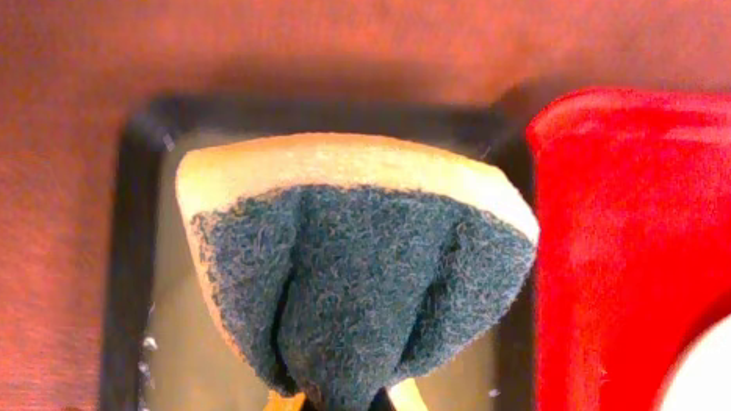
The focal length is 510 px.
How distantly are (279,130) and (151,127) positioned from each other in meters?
0.062

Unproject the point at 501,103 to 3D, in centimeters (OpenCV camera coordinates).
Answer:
(7.4, -5.5, 28.4)

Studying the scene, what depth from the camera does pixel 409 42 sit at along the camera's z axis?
286 mm

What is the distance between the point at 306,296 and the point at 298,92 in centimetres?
22.0

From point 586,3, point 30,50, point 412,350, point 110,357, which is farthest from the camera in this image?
point 586,3

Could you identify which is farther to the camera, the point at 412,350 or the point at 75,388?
the point at 75,388

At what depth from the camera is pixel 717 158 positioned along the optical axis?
28.6 cm

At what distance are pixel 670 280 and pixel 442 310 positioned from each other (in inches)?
9.88

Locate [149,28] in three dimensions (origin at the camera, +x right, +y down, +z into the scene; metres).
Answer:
(-0.117, -0.096, 0.276)

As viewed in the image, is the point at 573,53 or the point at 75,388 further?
the point at 573,53

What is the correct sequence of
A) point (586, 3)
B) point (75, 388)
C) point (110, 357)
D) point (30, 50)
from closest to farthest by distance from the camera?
point (110, 357) < point (75, 388) < point (30, 50) < point (586, 3)

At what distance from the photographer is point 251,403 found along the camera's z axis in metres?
0.244

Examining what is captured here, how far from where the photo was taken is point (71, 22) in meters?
0.274

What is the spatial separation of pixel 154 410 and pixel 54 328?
0.066 meters

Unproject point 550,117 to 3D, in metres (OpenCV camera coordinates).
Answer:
(0.096, -0.045, 0.270)

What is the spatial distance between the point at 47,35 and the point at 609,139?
1.014 ft

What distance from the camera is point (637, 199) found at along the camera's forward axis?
0.278 meters

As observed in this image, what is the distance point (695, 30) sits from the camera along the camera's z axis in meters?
0.301

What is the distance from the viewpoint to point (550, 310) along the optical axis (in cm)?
26.4

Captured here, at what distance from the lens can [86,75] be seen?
0.269 m

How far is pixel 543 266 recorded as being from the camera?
26.8 centimetres

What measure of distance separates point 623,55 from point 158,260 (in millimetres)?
278
